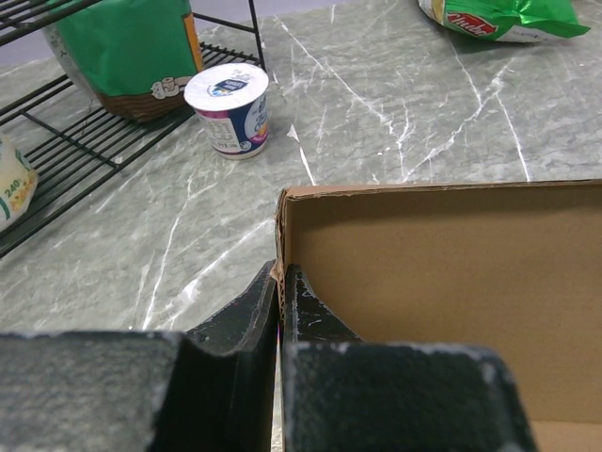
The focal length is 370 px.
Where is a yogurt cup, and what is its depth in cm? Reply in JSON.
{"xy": [227, 93], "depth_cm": 31.0}
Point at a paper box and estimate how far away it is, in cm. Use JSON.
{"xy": [490, 266], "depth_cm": 16.0}
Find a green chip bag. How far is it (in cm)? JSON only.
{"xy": [511, 21], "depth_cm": 39.8}
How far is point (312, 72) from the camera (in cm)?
43.9
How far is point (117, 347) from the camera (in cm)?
3.4
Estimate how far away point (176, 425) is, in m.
0.03
